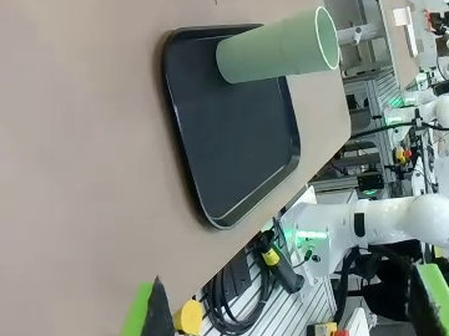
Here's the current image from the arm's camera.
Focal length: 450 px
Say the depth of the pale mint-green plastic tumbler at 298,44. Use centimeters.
56.2

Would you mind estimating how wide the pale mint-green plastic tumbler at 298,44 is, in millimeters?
69

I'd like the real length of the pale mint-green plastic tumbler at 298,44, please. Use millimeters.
172

